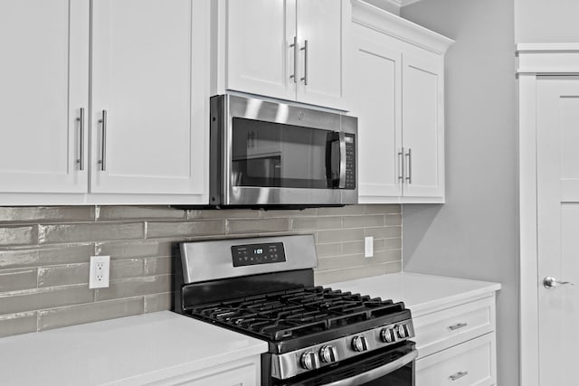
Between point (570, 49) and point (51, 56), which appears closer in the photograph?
point (51, 56)

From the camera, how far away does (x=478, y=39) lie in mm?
2811

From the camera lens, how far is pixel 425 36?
8.95 feet

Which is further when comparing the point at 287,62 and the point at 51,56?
the point at 287,62

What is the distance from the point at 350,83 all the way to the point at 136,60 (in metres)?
0.99

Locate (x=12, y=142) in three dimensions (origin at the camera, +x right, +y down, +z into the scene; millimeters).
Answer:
(-756, -138, 1345)

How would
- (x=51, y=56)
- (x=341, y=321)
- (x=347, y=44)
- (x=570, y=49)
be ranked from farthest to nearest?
(x=570, y=49)
(x=347, y=44)
(x=341, y=321)
(x=51, y=56)

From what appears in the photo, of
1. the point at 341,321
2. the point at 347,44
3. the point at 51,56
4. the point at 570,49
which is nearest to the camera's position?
the point at 51,56

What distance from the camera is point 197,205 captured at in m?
1.86

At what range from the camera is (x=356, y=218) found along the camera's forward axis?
282cm

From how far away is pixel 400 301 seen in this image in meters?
2.20

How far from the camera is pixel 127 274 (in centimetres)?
188

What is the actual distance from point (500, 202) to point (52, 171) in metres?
2.25

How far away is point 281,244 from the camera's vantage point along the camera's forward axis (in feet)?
7.52

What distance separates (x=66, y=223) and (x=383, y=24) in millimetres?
1752

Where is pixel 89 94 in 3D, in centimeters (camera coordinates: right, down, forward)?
(-61, -30, 150)

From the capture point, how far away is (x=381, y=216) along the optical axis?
298cm

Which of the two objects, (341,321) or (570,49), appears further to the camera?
(570,49)

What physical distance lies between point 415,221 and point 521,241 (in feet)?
2.09

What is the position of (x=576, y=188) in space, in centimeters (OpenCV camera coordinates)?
(152, -2, 262)

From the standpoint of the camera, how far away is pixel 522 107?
2648 mm

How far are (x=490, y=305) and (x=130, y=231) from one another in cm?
191

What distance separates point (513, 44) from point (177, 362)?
2383mm
